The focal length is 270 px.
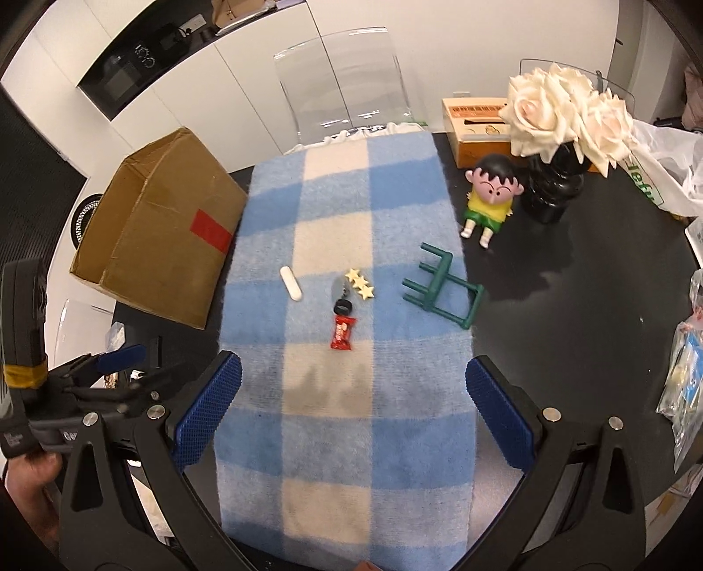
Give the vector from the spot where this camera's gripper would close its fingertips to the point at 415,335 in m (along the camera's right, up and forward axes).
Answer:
(0.080, -0.037, 0.208)

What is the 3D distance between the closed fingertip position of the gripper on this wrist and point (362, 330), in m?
0.231

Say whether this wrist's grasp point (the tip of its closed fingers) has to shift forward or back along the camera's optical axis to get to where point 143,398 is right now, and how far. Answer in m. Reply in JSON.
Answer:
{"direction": "back", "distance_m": 0.030}

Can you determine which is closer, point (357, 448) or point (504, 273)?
point (357, 448)

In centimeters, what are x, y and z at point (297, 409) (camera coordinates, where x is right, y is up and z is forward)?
(-7.6, -18.0, 33.7)

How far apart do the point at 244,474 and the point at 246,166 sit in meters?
1.540

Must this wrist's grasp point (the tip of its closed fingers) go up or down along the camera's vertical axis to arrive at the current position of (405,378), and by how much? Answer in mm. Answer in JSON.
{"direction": "down", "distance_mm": 90}

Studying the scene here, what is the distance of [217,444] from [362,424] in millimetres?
249

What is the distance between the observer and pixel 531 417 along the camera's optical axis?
0.064 m

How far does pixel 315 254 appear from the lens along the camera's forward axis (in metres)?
0.423

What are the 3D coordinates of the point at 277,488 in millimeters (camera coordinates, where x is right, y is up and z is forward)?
(-109, -305, 294)

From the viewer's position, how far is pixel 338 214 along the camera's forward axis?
440 mm

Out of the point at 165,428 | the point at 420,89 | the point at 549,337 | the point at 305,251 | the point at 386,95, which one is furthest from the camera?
the point at 420,89

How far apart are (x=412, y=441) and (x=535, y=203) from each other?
0.380 m

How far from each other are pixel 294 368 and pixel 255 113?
125.2 centimetres

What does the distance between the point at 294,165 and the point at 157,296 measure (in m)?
0.364

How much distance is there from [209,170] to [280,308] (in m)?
0.275

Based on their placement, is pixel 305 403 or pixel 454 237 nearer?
pixel 305 403

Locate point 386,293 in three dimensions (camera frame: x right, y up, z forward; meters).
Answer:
(0.047, -0.020, 0.369)

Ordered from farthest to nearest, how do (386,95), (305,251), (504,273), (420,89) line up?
1. (420,89)
2. (386,95)
3. (305,251)
4. (504,273)

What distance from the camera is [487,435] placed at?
10.38 inches

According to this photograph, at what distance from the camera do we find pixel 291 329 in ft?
1.260

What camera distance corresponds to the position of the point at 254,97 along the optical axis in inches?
39.56

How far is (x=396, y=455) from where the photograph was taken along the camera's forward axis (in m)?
0.283

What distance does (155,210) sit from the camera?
0.308m

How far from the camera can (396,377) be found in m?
0.323
